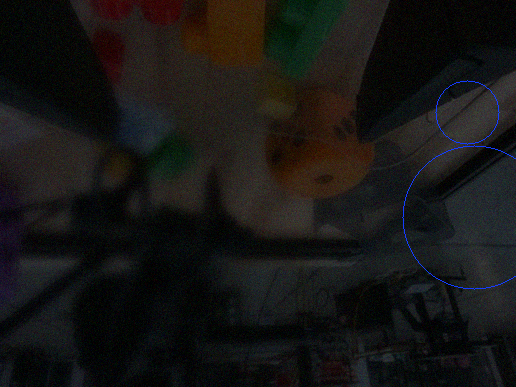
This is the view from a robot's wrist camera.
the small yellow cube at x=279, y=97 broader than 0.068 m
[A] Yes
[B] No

B

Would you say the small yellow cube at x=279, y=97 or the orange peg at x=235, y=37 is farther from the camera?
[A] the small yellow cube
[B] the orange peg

A

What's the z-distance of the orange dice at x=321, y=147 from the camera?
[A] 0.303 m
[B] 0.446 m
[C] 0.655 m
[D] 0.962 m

A

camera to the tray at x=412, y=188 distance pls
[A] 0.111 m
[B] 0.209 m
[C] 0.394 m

C

